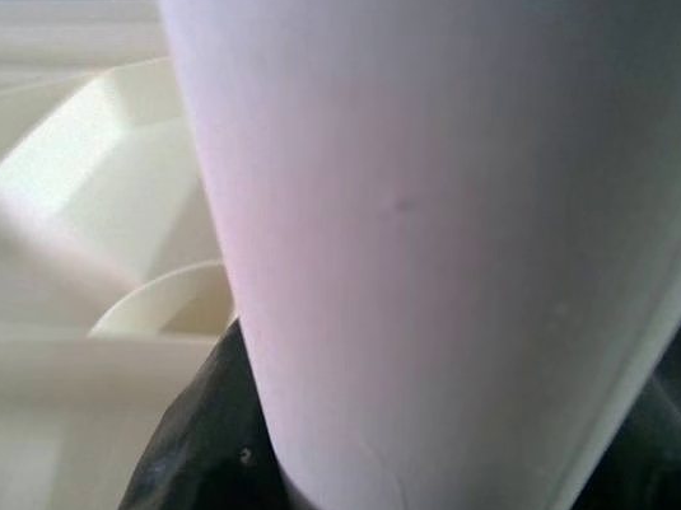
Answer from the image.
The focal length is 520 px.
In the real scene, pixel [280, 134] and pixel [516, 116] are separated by 21 mm, point to point.
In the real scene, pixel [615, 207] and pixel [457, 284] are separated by 16 mm, point to point.
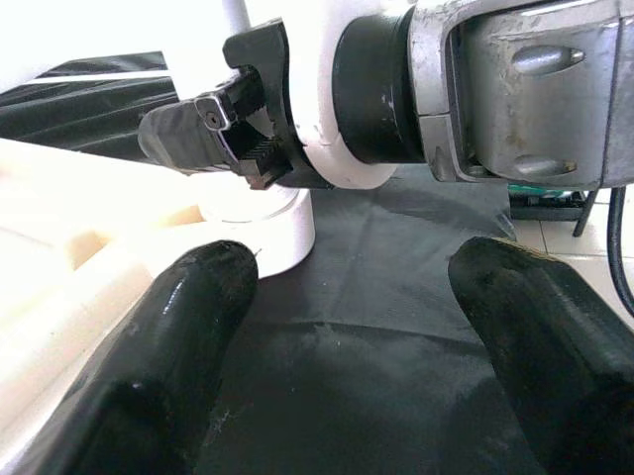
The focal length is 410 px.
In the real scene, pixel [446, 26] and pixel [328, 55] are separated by 27 mm, point to point.
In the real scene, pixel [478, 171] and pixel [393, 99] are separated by 24 mm, point to point.
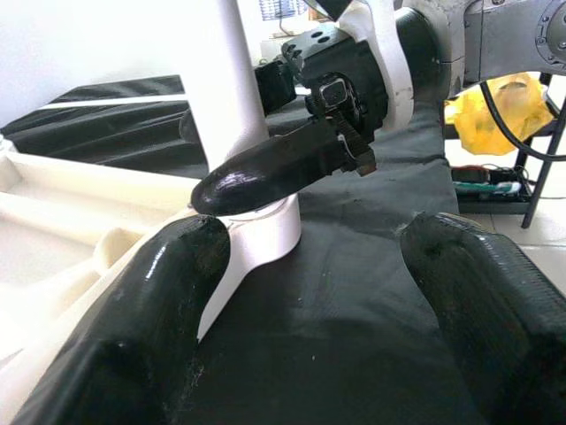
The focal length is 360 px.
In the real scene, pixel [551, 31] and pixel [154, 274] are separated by 185 mm, point to point.
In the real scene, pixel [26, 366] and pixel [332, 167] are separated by 119 mm, point to point.
